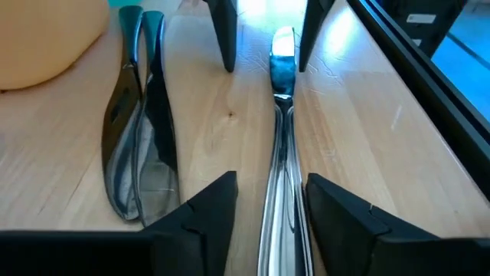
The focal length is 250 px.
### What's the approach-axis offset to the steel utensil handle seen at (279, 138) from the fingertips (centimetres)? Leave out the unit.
2.5

